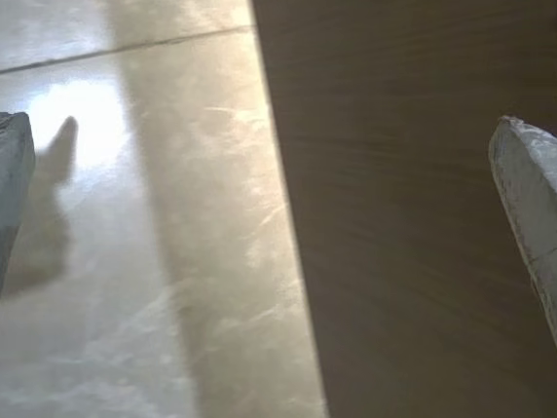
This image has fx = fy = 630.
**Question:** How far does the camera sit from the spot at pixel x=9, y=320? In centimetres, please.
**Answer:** 57.6 cm

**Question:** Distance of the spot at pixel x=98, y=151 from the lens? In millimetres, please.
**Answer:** 587 mm

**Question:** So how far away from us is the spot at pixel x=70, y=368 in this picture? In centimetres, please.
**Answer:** 60.3 cm

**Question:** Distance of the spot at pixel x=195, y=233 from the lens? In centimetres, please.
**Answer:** 63.2 cm

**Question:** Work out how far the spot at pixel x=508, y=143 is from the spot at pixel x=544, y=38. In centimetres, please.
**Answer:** 11.1 cm

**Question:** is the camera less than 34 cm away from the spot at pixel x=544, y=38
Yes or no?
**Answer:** Yes

